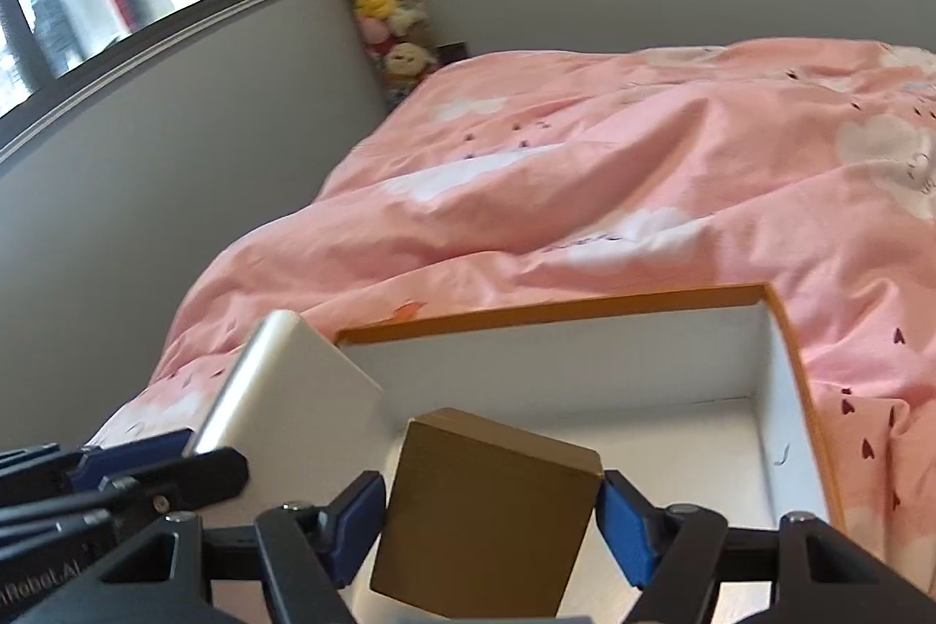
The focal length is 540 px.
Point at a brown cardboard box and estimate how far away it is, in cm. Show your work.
Pixel: (487, 518)
Opposite edges: (391, 495), (578, 552)
Apparent size = sqrt((578 - 391)**2 + (552 - 495)**2) = 195 px
Physical size ~ 4.9 cm
Depth = focal length * physical size / apparent size = 540 * 4.9 / 195 = 13.6 cm
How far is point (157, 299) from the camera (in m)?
1.205
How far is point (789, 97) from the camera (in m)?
0.421
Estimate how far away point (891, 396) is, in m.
0.299
